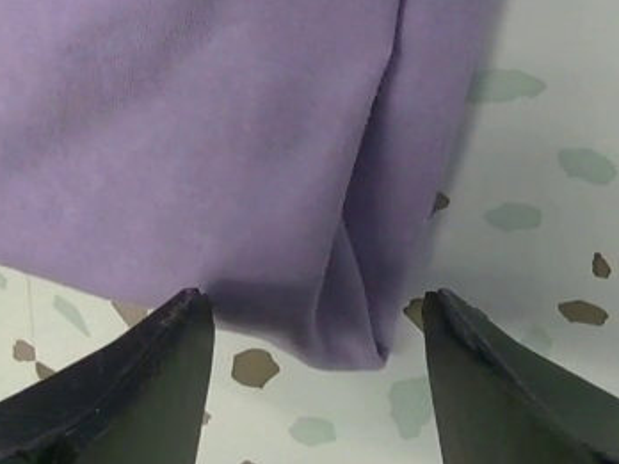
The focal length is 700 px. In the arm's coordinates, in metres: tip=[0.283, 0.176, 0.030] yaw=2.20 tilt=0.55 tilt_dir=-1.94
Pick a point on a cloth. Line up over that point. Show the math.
Cloth: at (136, 41)
Spot straight below the gripper: (315, 304)
Gap right in the picture: about -0.034 m
Gap up in the picture: about 0.055 m
Picture right, in the arm's axes = (cos(yaw), sin(yaw)) = (cos(2.20), sin(2.20)) = (-0.589, 0.808)
Picture up, in the arm's axes = (-sin(yaw), cos(yaw)) = (-0.808, -0.589)
Move = gap right * picture right + gap up * picture up = -0.034 * (-0.589, 0.808) + 0.055 * (-0.808, -0.589) = (-0.024, -0.060) m
New position = tip + move = (0.283, 0.176) + (-0.024, -0.060) = (0.259, 0.116) m
Distance to move = sqrt((-0.024)^2 + (-0.060)^2) = 0.065 m
Lined up to begin with (within 0.02 m)? 0.065 >= 0.02, so no
